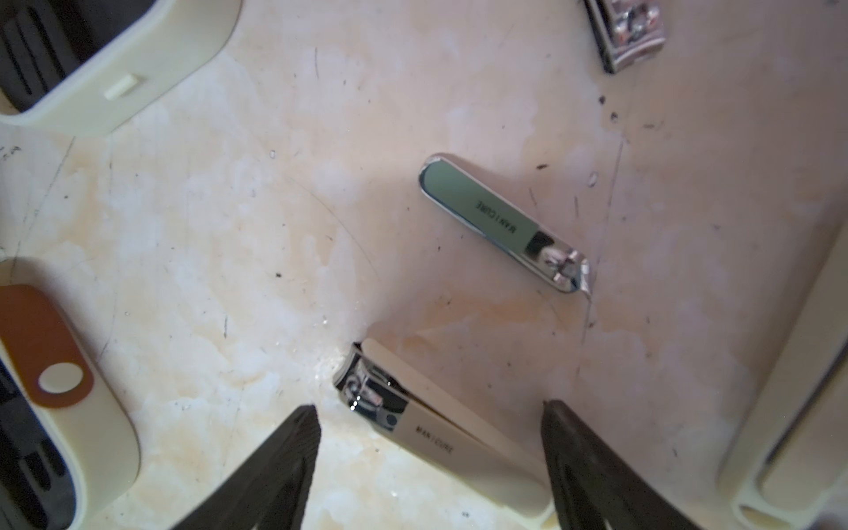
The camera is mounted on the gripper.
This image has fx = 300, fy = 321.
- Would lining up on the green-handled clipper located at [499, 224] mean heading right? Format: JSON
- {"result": true}
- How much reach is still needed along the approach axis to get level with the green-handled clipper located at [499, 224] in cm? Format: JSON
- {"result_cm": 2}
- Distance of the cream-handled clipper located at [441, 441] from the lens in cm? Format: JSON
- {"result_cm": 11}
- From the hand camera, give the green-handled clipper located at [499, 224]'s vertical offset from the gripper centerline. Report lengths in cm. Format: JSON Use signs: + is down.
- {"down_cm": -6}
